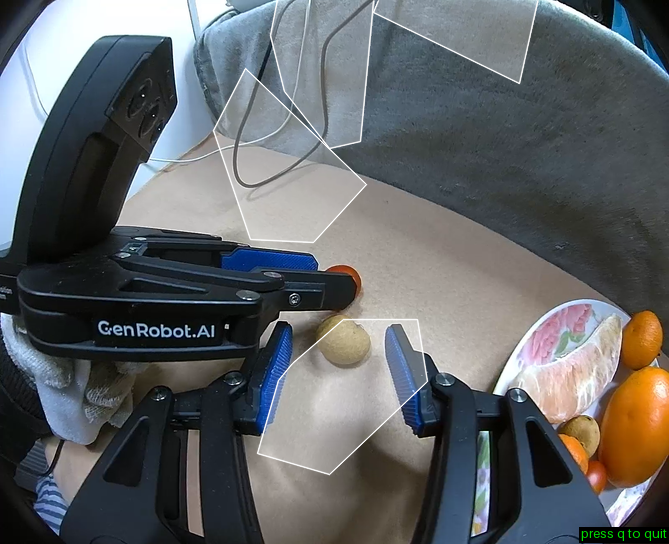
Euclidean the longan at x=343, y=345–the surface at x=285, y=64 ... 0.248 metres.
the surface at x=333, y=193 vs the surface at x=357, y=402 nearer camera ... The surface at x=357, y=402.
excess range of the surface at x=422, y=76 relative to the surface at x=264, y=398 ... 0.062 metres.
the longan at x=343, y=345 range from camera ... 0.121 metres.
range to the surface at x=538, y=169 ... 0.121 metres.
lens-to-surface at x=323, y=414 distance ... 0.114 metres.
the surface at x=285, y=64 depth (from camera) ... 0.191 metres.
